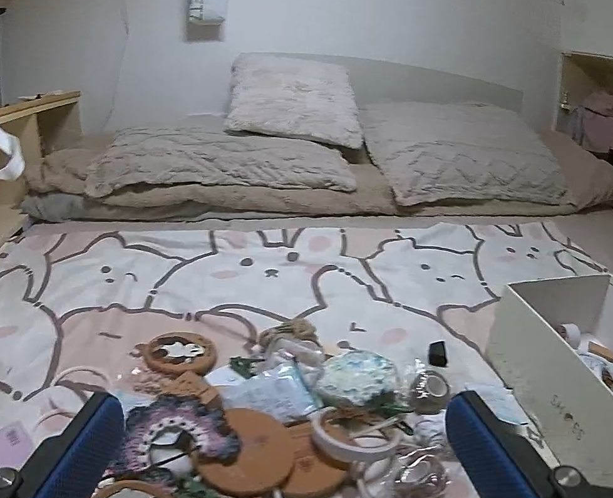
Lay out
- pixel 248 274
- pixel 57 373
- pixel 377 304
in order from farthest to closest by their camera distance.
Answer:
pixel 248 274 > pixel 377 304 > pixel 57 373

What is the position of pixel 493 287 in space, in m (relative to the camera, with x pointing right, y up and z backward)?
(0.360, -0.068, -0.678)

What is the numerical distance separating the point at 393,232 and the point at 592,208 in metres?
0.915

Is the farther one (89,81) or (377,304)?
(89,81)

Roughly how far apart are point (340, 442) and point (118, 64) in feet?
4.251

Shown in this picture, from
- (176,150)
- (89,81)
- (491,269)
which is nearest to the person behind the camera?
(491,269)

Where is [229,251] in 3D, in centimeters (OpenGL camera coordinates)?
(-15.0, -0.4, -74.4)

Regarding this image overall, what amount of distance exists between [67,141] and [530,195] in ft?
5.069

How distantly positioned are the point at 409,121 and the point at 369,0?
1.611ft

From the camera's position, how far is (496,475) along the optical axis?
0.072 m

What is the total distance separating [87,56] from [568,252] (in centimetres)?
156.3

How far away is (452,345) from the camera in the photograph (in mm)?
519

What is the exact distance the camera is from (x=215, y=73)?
46.22 inches

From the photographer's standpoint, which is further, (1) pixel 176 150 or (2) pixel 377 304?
(1) pixel 176 150

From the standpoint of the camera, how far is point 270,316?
1.882 ft

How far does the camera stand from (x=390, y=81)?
50.57 inches

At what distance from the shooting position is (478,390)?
0.415m

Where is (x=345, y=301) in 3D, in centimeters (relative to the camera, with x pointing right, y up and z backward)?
(6.3, -8.4, -61.0)

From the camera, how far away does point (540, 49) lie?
1.311m

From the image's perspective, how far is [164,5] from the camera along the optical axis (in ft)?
3.383

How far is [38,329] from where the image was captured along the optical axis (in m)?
0.462

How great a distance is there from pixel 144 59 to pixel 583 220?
1.546 m

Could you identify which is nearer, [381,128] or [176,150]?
[176,150]
